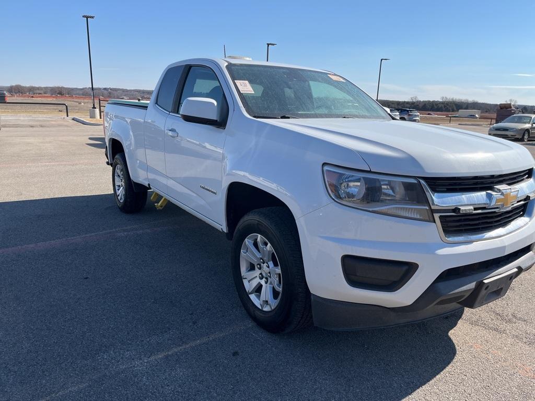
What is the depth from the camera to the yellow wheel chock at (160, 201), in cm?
529.7
